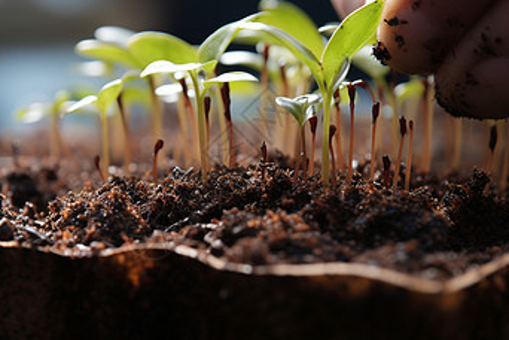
The estimated depth of the pale green stem near (201, 127) from the camera is 16.1 cm.
The estimated depth of the green leaf near (350, 39) from the camera is 14.1 cm.
The estimated depth of the surface at (210, 266) from the camera is 12.2 cm.
The estimated depth of the surface at (350, 32) from the camera is 13.9 cm.
The estimated depth of the surface at (52, 267) from the camera is 13.3 cm.
The estimated depth of the surface at (444, 20) from the camera is 13.4 cm.
Measured point to point, the green leaf near (350, 39) and the pale green stem near (201, 127) are 3.8 cm apart.
The direct distance between the surface at (444, 20) and the surface at (52, 267) works out to 8.3 cm.
